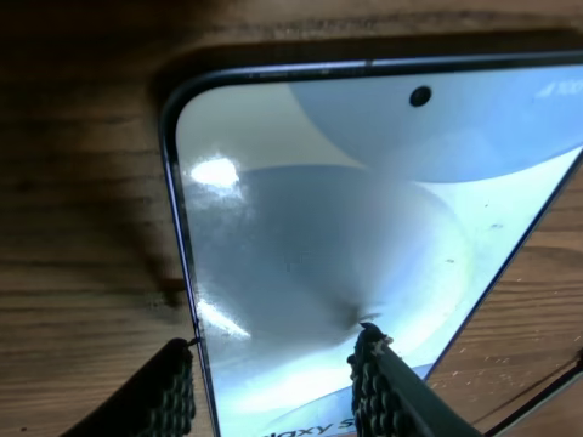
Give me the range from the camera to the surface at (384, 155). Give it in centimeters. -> roughly 6.8 cm
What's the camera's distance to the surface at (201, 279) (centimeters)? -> roughly 8.0 cm
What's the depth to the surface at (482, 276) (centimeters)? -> roughly 10.5 cm
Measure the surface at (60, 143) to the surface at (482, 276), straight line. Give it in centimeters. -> roughly 10.1 cm
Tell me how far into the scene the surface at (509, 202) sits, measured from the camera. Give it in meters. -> roughly 0.086 m
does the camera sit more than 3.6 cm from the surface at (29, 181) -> yes
